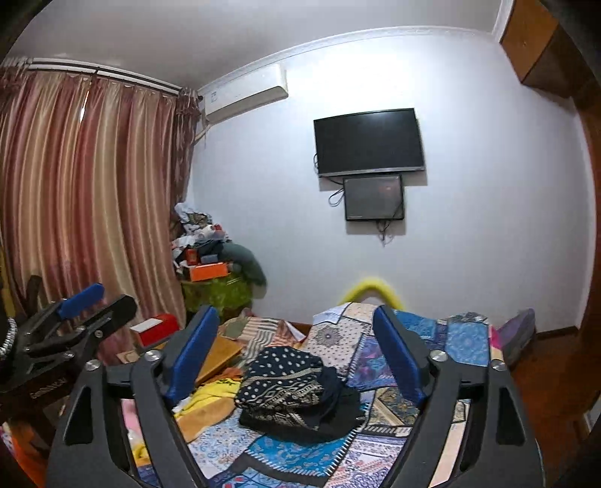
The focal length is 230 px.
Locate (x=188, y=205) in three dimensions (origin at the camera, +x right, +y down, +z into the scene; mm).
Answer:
(-1008, -407, 2023)

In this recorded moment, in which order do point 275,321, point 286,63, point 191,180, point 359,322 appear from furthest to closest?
point 191,180
point 286,63
point 275,321
point 359,322

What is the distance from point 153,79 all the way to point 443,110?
235.6cm

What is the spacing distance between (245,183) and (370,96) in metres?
1.189

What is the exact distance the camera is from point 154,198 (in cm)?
157.0

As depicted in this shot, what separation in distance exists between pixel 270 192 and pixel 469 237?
57.67 inches

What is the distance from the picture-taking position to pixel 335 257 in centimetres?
158.9

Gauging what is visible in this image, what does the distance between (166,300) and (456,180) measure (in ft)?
7.417

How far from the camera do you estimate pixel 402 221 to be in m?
1.365

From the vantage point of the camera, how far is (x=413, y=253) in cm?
135.6

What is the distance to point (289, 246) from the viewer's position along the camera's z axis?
5.672ft

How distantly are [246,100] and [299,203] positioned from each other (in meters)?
1.001

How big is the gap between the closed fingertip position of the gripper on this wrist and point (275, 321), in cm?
106.9

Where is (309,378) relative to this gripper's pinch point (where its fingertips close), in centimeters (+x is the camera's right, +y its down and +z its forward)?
(3.3, 24.1, 31.0)

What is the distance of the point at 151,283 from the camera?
59.44 inches

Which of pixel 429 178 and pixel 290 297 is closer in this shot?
pixel 429 178

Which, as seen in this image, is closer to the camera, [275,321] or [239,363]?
[239,363]

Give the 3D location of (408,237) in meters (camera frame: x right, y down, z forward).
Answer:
(0.735, -0.071, 1.361)

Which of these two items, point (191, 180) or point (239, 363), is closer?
point (239, 363)

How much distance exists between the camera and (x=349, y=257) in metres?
1.549

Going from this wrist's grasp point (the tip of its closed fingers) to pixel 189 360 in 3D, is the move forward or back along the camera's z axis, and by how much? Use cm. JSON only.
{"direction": "back", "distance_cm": 3.3}

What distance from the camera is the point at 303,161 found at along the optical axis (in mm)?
1592

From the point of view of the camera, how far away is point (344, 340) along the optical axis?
681 mm

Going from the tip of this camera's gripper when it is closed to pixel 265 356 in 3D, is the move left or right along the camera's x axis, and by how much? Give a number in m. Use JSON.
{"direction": "left", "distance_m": 0.072}

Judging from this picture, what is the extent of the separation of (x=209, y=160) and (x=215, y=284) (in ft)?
3.870

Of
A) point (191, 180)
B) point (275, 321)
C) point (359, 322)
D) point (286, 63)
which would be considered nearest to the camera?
point (359, 322)

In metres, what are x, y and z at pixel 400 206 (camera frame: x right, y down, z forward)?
(0.651, -0.255, 1.291)
